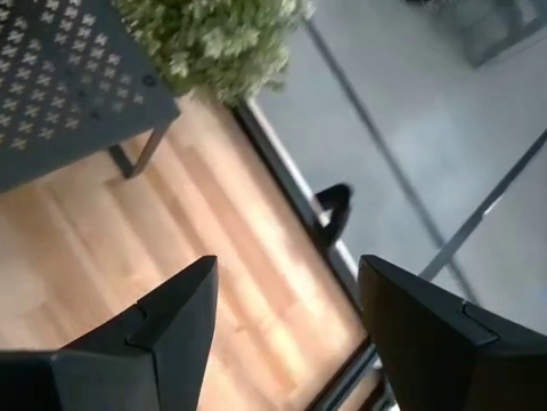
In this picture, how far from the camera is the spot at pixel [496, 272]? I need it in millimetres. Roughly is fine. -> 2107
In this picture, how far from the camera is the spot at pixel [369, 340]? I need it in millimetres. Roughly is fine. -> 473
In this picture, how far from the camera is the spot at pixel [525, 300]? I need it in millimetres. Roughly is fine. -> 2173
In this picture, how far from the camera is the spot at pixel [120, 204]? I need it in millimetres. Roughly is fine. -> 374
In this picture, how far from the camera is the spot at pixel [174, 254]? I need it in millimetres. Roughly is fine. -> 390
